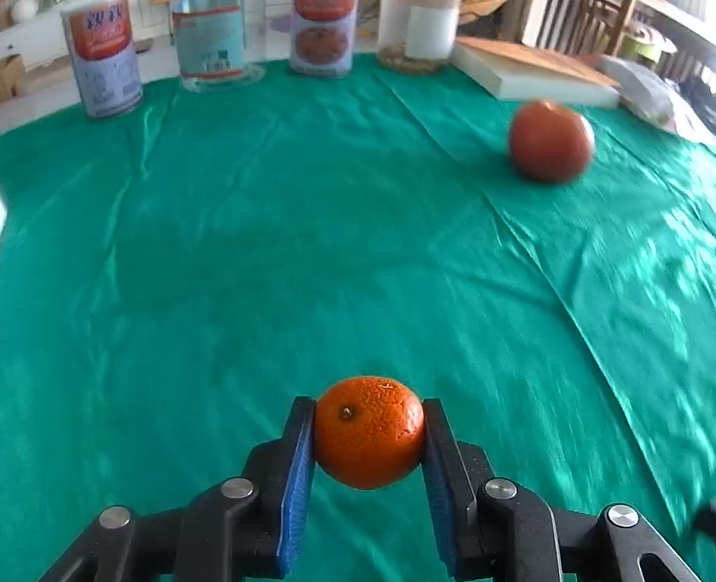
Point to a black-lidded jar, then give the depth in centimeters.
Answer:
(419, 21), 35.0 centimeters

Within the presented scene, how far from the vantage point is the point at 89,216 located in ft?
0.748

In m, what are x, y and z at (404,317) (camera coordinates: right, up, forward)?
(0.022, -0.013, 0.197)

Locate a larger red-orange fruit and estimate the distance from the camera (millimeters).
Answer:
[549, 141], 253 millimeters

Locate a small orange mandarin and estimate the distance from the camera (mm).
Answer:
[369, 431], 98 mm

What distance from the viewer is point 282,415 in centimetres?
16.2

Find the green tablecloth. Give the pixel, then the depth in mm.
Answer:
[249, 236], 224 mm

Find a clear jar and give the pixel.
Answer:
(216, 26)

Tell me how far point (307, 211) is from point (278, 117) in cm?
12.2

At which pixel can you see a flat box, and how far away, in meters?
(536,72), 0.385 meters

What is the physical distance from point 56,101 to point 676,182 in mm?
2300

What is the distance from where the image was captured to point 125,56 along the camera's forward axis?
283 mm

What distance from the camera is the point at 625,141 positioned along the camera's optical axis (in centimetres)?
36.6

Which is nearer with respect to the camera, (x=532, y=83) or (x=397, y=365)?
(x=397, y=365)

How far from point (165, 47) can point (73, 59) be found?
2.080m

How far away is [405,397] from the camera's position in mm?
106

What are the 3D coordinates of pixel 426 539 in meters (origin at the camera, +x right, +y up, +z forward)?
(0.026, -0.094, 0.134)

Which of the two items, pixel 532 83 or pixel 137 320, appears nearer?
pixel 137 320

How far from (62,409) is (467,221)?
9.71 inches

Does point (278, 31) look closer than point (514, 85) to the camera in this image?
No

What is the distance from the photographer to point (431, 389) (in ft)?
0.573

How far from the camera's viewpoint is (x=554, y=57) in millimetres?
445

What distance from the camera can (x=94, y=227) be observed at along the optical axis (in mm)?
221
